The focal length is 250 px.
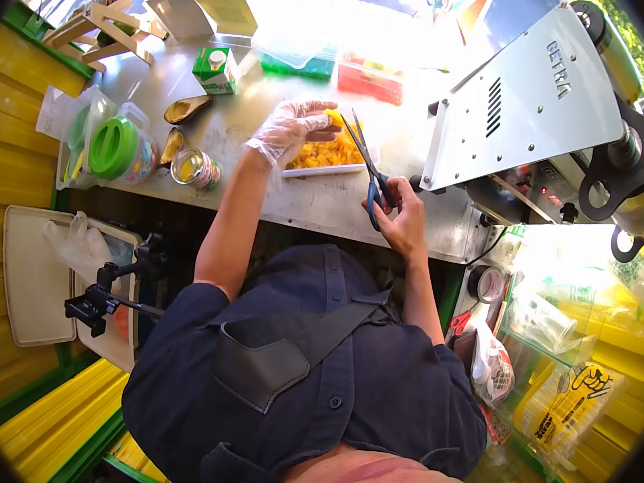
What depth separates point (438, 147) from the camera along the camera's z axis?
0.480 m

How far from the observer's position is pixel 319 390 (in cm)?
18.0

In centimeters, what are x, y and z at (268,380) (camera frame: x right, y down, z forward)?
(-4.3, 11.5, 18.0)

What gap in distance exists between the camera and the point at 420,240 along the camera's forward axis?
0.411 metres

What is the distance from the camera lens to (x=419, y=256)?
41.0 cm

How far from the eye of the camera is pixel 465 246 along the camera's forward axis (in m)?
0.544

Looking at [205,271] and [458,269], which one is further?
[458,269]

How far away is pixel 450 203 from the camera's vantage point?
1.738 feet

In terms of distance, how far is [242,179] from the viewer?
334 mm

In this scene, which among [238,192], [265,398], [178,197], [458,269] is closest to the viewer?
[265,398]

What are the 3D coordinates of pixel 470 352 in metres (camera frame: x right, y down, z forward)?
(0.399, 0.299, 0.530)

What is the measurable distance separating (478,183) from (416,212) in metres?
0.132

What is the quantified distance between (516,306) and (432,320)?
363mm

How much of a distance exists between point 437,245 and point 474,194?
0.184 meters

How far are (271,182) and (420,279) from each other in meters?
0.303

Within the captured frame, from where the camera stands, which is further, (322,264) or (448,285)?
(448,285)

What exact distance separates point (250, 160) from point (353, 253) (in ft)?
2.780

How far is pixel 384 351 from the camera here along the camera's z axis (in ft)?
0.762

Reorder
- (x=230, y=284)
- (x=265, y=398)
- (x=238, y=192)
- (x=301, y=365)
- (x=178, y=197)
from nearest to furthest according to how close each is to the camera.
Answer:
(x=265, y=398) < (x=301, y=365) < (x=238, y=192) < (x=230, y=284) < (x=178, y=197)

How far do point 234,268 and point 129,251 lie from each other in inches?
17.97

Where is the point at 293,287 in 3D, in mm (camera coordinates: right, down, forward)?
(-38, 64, 338)

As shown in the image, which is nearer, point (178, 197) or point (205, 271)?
point (205, 271)

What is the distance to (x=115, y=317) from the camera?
613mm
